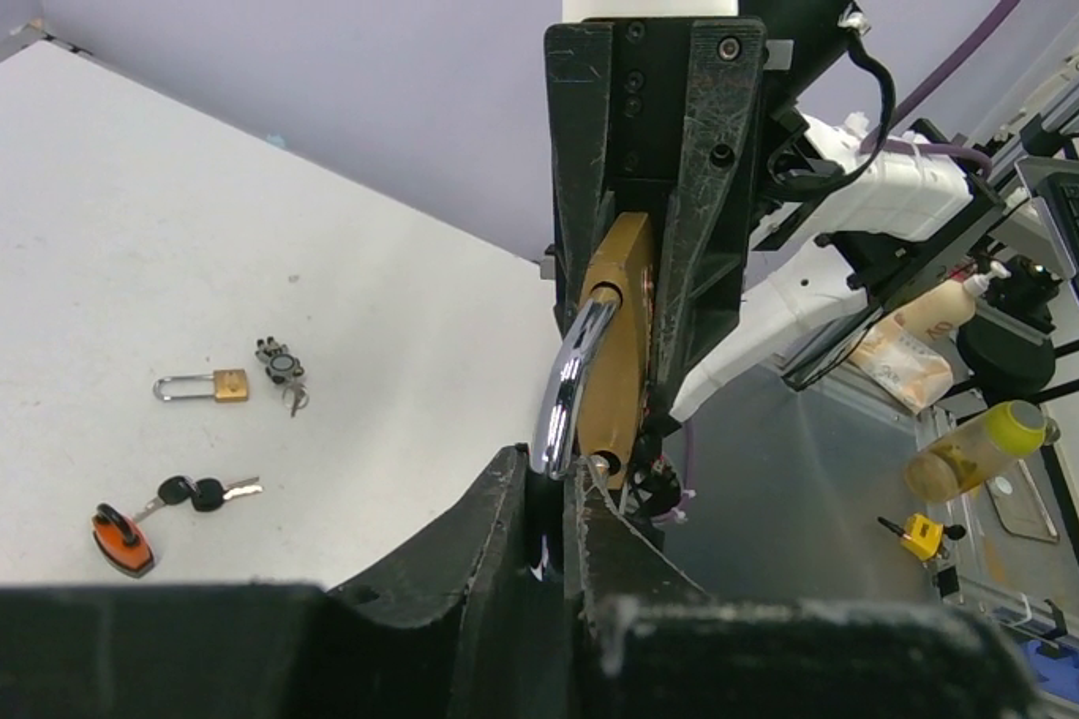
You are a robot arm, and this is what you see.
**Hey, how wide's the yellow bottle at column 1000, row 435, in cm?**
7.4 cm.

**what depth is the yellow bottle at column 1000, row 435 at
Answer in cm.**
80.3 cm.

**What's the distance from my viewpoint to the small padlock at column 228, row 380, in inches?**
24.2 in.

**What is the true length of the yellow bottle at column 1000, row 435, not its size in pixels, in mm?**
184 mm.

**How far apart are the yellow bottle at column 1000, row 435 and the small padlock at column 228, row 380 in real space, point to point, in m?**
0.843 m.

